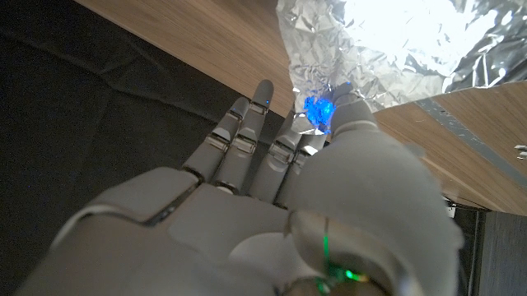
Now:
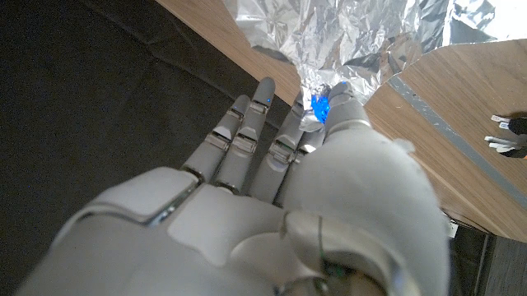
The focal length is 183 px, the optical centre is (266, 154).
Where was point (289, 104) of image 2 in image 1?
[282, 116]
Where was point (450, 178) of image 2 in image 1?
[459, 174]
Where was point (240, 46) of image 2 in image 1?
[218, 62]
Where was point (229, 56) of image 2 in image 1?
[207, 73]
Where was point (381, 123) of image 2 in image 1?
[394, 133]
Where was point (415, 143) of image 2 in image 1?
[429, 148]
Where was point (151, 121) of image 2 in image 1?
[125, 171]
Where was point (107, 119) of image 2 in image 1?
[64, 182]
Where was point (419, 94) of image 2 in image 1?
[449, 110]
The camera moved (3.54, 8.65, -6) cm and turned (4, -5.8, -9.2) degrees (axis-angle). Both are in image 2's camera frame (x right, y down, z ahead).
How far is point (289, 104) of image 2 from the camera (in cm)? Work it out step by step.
Match in image 1: (282, 116)
Lens distortion: small
Corrected for the turn = (282, 116) rotated by (-4, 5.8, 9.2) degrees = (305, 133)
Disparity in y = 133 - 104 = 29 px
Pixels from centre = 133 - 154 = -21 px
Depth = (focal length · move down - pixels from centre · move ahead) / disparity = (183 · 8.65 - (-21) · (-6)) / 29 = (1582.95 - 126) / 29 = 1456.95 / 29 = 50.2 cm
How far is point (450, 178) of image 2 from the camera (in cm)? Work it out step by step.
Match in image 1: (459, 174)
Lens distortion: small
Corrected for the turn = (459, 174) rotated by (-4, 5.8, 9.2) degrees = (499, 227)
Disparity in x = 499 - 450 = 49 px
Pixels from centre = 499 - 266 = 233 px
Depth = (focal length · move right - pixels from centre · move ahead) / disparity = (183 · 3.54 - 233 · (-6)) / 49 = (647.82 - (-1398)) / 49 = 2045.82 / 49 = 41.8 cm
